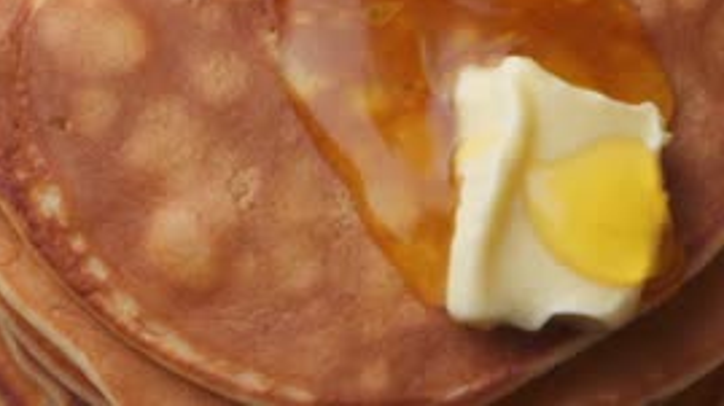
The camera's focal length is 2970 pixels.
Q1. At what distance from the camera does the pat of butter appear (centimeters)? A rough figure will do.
A1. 42

Q2. How wide is the pat of butter from the gripper's point of view (centimeters)? A rough figure will do.
A2. 3

